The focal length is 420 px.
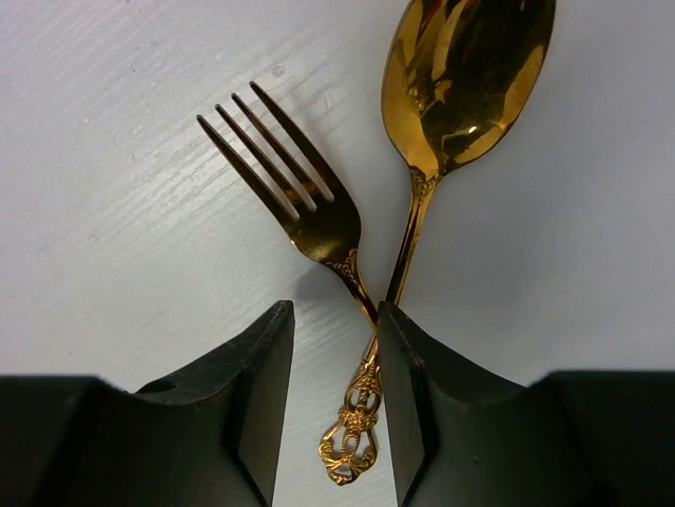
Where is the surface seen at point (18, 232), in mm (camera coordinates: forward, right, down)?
(157, -121, -7)

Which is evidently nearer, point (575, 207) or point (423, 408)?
point (423, 408)

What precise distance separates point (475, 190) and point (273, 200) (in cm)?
6.9

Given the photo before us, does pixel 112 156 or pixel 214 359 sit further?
pixel 112 156

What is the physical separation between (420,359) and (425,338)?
0.01m

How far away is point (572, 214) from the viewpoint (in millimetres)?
142

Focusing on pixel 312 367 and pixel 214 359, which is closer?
pixel 214 359

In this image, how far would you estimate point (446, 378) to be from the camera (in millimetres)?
78

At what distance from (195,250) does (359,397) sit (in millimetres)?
88

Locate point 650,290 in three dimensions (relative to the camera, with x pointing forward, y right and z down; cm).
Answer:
(14.9, 11.5, 1.4)

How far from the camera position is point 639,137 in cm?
13.2

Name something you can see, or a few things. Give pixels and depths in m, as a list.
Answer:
- gold spoon (464, 74): 0.108 m

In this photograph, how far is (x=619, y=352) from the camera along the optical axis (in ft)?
0.52

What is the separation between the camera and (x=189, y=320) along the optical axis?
0.17 metres

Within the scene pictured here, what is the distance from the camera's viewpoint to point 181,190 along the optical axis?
147 mm

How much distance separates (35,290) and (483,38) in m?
0.18

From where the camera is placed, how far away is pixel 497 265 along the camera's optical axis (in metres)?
0.15

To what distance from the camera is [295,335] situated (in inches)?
6.46
